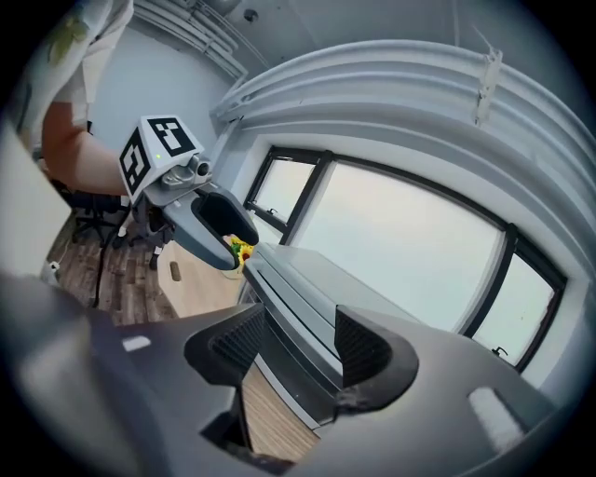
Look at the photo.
- Which of these is closer to the viewer: pixel <352, 202> or pixel <390, 224>?
- Of pixel <352, 202> and pixel <390, 224>, the one in front from the camera's view is pixel <390, 224>.
- Pick the farther one: the spot at <306, 279> or pixel <334, 129>.
- Comparing pixel <334, 129> and the spot at <306, 279>, the more distant object is pixel <334, 129>.
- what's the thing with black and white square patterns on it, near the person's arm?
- it's a white block with printed square markers, mounted on a hand-held gripper.
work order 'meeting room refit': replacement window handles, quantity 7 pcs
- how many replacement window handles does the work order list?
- it lists 7 pcs of replacement window handles.
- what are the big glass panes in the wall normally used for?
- they're windows, used to let in daylight and, when opened, fresh air.
- Is pixel <313, 254> less than 30 centimetres away from where the picture was taken?
- no
- Identify whichever of pixel <426, 224> and pixel <345, 193> lies farther from the camera.
- Out of pixel <426, 224> and pixel <345, 193>, the one further from the camera is pixel <345, 193>.
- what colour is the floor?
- the floor is brown.
